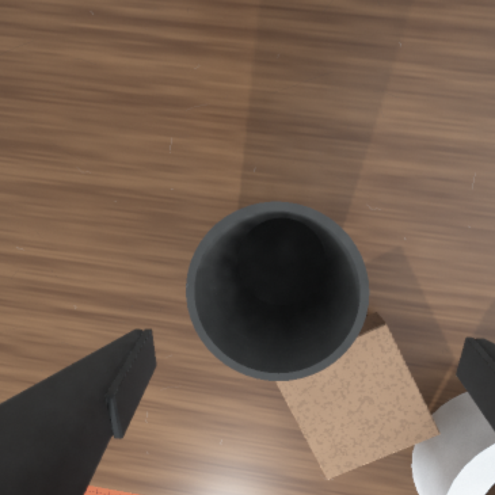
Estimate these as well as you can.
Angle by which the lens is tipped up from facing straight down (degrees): 9
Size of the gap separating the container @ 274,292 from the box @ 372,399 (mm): 24
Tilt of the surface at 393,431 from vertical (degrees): 90
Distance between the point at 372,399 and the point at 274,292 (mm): 88
